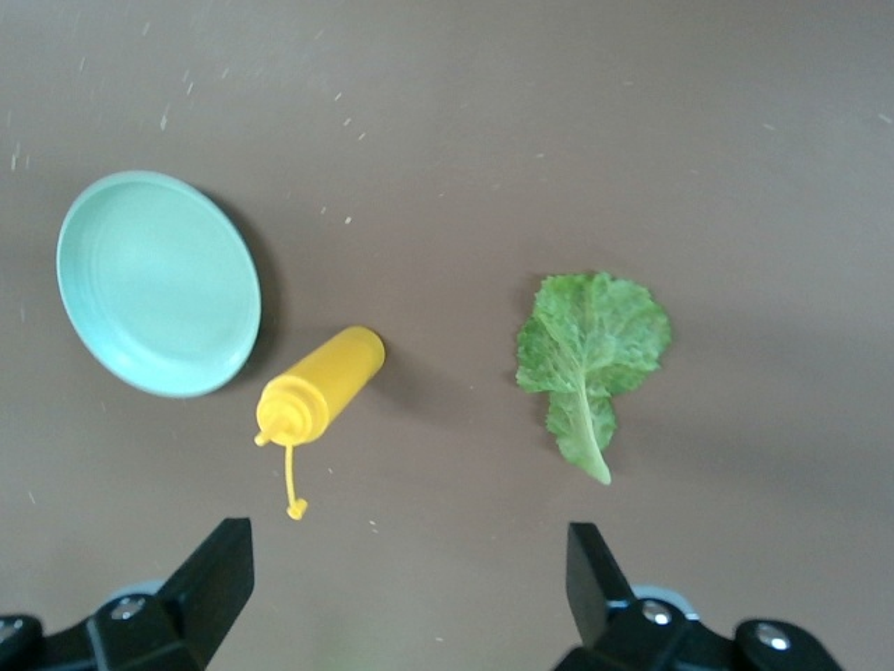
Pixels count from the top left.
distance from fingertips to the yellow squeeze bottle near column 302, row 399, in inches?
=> 7.7 inches
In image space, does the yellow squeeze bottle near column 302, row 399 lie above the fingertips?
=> Yes
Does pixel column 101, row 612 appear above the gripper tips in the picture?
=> No
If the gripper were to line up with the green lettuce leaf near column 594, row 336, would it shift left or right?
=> Right
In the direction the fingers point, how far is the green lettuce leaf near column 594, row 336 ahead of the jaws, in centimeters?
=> 26.6 centimeters
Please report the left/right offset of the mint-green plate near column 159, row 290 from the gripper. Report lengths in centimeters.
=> Left: 25.8 centimeters
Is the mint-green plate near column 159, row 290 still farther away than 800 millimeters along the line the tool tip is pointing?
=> No
